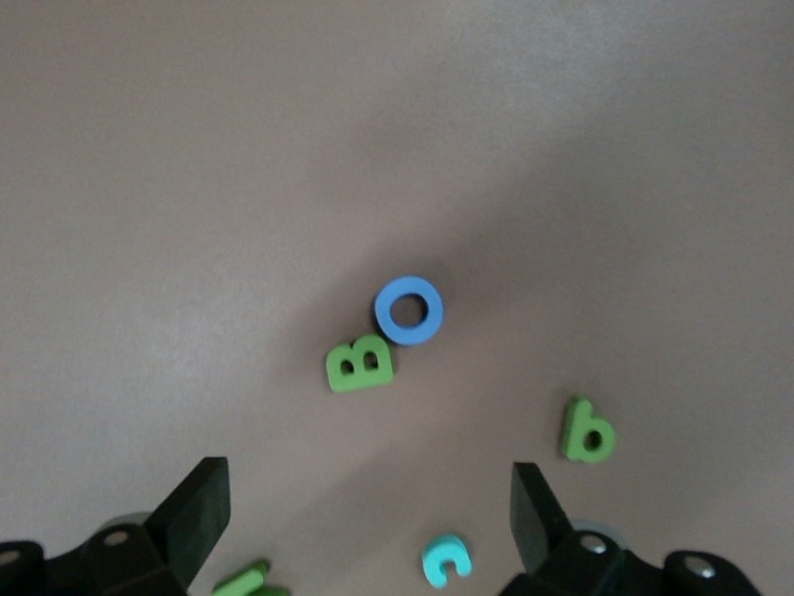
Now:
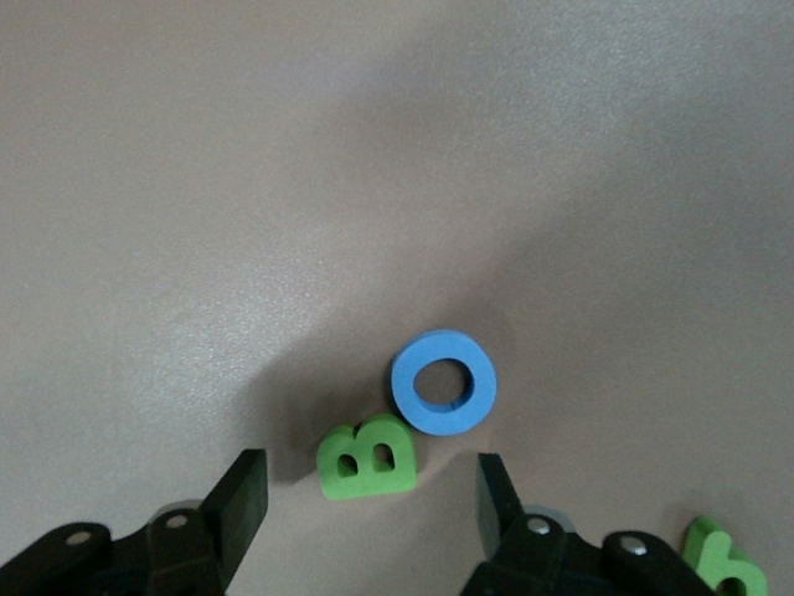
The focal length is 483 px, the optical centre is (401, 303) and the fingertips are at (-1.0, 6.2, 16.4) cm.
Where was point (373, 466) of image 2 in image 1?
[364, 367]
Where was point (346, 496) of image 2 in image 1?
[347, 388]
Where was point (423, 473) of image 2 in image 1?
[397, 373]
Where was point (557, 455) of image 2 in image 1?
[483, 357]
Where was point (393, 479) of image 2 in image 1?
[378, 376]
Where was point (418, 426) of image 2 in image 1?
[393, 338]
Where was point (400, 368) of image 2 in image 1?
[380, 300]
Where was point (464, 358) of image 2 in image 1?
[422, 293]
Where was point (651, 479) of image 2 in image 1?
[543, 372]
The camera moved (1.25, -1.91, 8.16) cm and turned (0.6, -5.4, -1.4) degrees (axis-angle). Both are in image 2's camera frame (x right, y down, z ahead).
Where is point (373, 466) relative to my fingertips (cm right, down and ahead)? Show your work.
Same point in image 1: (364, 367)
Lens distortion: small
With the camera's turn undone = (364, 367) rotated by (-0.6, 5.4, 1.4) degrees = (408, 372)
Shift in y = 372 − 466 = -94 px
Pixels from centre = 372 − 303 = 69 px
Depth = (focal length × move down − pixels from centre × move ahead) / shift = (483 × (-1.91) − 69 × 8.16) / (-94) = (-922.53 − 563.04) / (-94) = -1485.57 / (-94) = 15.8 cm
Right of the camera = (x − centre x) × depth / focal length = (373 − 401) × 15.8 / 483 = -0.9 cm
Down from the camera = (y − centre y) × depth / focal length = (466 − 303) × 15.8 / 483 = 5.3 cm
Offset = (right, down, depth) − fingertips = (-0.9, 5.3, 15.8) − (-1.0, 6.2, 16.4) = (0.1, -0.9, -0.6) cm
Would closing now pinch that exact spot? yes
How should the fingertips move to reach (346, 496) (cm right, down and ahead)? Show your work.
Same point in image 1: (347, 388)
Lens distortion: small
With the camera's turn undone = (347, 388) rotated by (-0.6, 5.4, 1.4) degrees = (391, 392)
Shift in y = 392 − 496 = -104 px
Pixels from centre = 392 − 303 = 89 px
Depth = (focal length × move down − pixels from centre × move ahead) / shift = (483 × (-1.91) − 89 × 8.16) / (-104) = (-922.53 − 726.24) / (-104) = -1648.77 / (-104) = 15.9 cm
Right of the camera = (x − centre x) × depth / focal length = (346 − 401) × 15.9 / 483 = -1.8 cm
Down from the camera = (y − centre y) × depth / focal length = (496 − 303) × 15.9 / 483 = 6.4 cm
Offset = (right, down, depth) − fingertips = (-1.8, 6.4, 15.9) − (-1.0, 6.2, 16.4) = (-0.8, 0.2, -0.5) cm
Would closing now pinch that exact spot? yes
